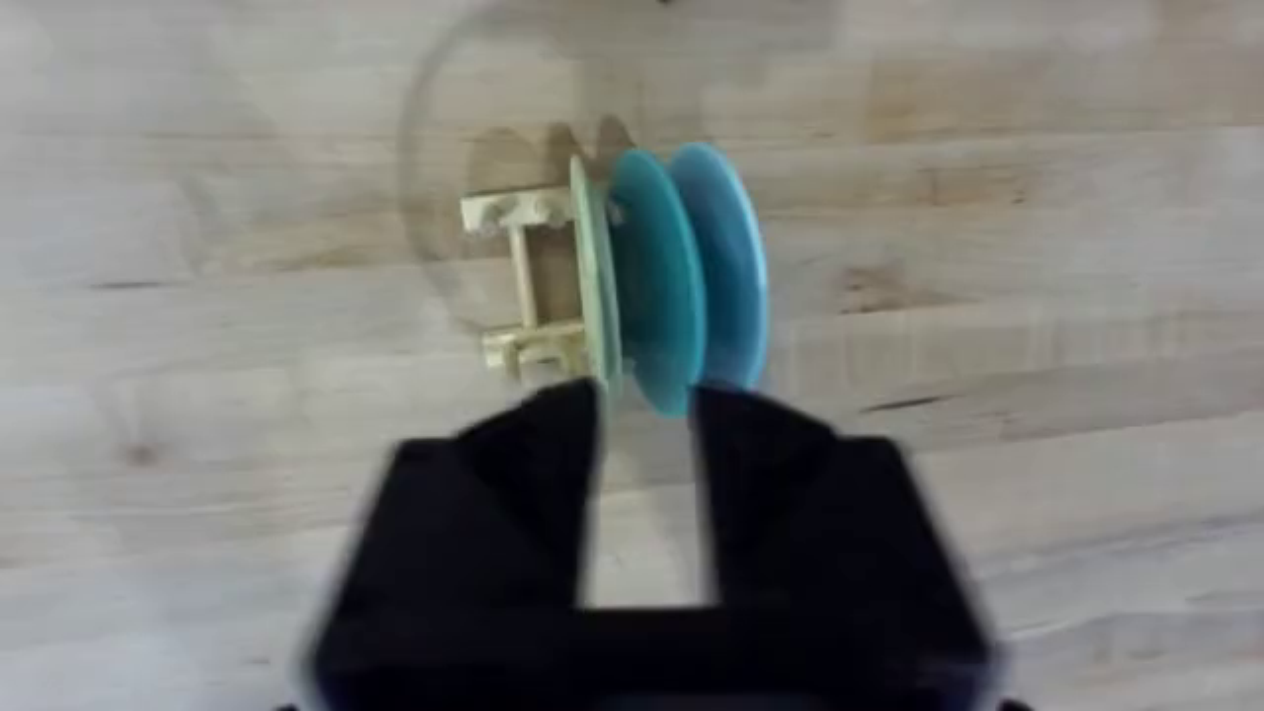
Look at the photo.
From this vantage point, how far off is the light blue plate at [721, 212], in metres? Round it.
around 0.26 meters
